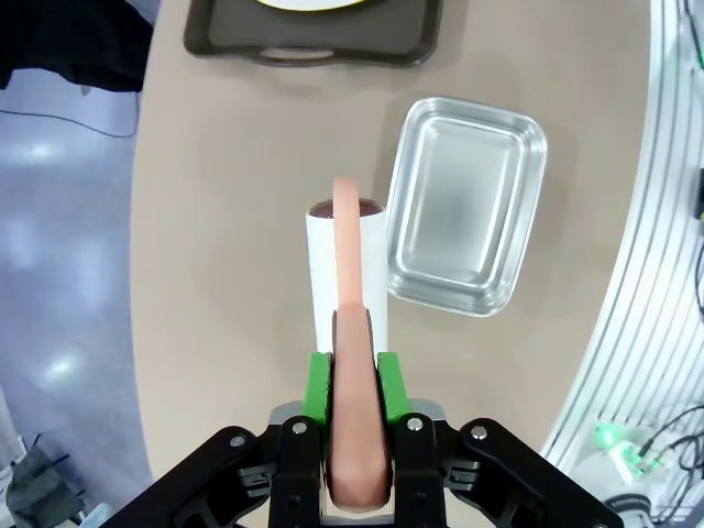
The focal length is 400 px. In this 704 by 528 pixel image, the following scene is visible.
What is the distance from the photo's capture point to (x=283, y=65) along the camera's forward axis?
1.171 ft

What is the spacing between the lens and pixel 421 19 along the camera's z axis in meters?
0.344

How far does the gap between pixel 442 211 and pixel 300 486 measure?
344 millimetres

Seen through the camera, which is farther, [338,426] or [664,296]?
[664,296]

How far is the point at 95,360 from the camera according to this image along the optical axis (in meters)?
1.761

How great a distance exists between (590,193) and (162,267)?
1.709ft

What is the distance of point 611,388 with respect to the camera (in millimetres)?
531

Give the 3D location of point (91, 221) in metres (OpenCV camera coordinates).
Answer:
(-1.178, -0.220, 1.544)

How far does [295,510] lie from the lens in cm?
7.6

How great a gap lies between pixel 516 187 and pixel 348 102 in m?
0.191

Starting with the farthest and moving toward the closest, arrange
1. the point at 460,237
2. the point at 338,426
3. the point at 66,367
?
the point at 66,367 → the point at 460,237 → the point at 338,426

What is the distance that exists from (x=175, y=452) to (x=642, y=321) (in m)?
0.787

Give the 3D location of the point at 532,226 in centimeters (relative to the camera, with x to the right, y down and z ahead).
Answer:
(18.4, -4.5, 37.5)

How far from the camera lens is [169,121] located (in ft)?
1.452

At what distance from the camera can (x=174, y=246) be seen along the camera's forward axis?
1.581 ft

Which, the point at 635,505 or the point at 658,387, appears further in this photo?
the point at 658,387

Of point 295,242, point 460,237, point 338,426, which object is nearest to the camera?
point 338,426

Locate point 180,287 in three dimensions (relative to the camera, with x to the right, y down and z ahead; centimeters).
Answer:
(-22.4, 2.3, 49.4)

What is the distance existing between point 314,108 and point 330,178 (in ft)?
0.257

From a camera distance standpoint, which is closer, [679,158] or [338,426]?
[338,426]

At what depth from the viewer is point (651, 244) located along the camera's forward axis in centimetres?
47.0

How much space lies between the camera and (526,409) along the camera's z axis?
42.1cm

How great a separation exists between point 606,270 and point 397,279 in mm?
226
